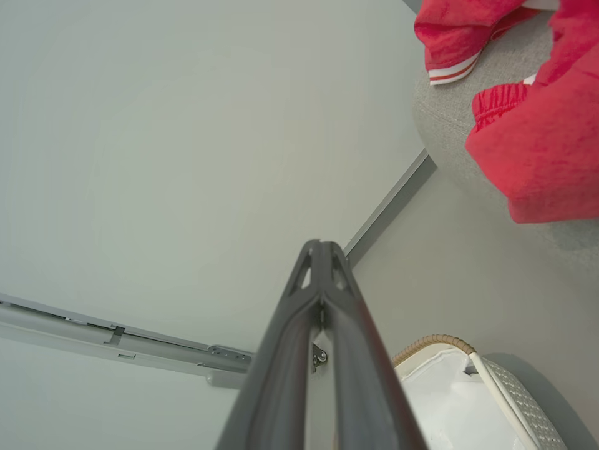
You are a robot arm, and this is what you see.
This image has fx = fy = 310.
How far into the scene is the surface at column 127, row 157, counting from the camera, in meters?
I'd say 0.604 m.
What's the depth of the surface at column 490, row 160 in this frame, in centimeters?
The surface at column 490, row 160 sits about 16.3 cm away.
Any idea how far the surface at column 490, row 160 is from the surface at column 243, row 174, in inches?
About 21.6 in apart.
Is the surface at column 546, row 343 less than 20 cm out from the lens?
no
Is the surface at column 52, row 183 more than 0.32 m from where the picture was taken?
yes
